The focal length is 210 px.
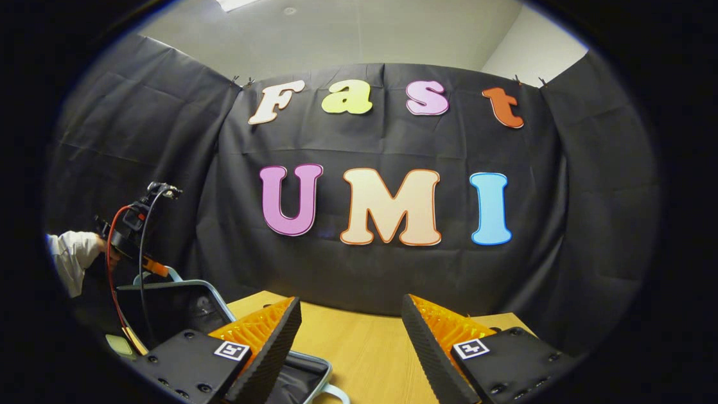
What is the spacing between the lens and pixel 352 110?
85.8cm

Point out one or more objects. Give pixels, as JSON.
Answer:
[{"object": "white sleeve", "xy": [70, 261]}]

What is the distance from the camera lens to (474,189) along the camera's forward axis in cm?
69.6

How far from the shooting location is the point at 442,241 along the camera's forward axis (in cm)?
68.7

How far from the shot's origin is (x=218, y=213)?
2.795 feet

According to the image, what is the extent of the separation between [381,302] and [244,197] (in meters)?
0.79

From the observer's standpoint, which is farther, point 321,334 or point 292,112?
point 292,112

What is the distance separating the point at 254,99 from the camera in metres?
0.99

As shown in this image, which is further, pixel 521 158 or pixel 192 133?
pixel 192 133

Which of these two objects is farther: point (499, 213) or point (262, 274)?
point (262, 274)

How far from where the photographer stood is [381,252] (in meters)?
0.72

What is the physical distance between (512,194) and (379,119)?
2.181 feet

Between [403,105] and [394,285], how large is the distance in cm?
86.3

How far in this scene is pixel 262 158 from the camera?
0.87 m

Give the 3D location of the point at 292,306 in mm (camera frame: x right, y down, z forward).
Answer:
(-48, 86, 126)

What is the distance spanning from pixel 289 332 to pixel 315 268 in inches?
27.43

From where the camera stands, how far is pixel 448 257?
0.67 meters

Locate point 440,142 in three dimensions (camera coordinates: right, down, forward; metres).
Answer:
(0.335, -0.279, 0.758)
